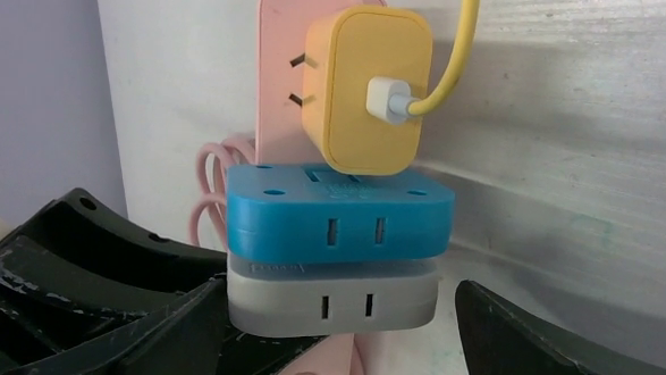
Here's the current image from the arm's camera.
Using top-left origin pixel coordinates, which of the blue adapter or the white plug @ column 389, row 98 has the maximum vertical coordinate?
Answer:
the blue adapter
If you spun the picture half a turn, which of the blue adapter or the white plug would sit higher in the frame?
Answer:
the blue adapter
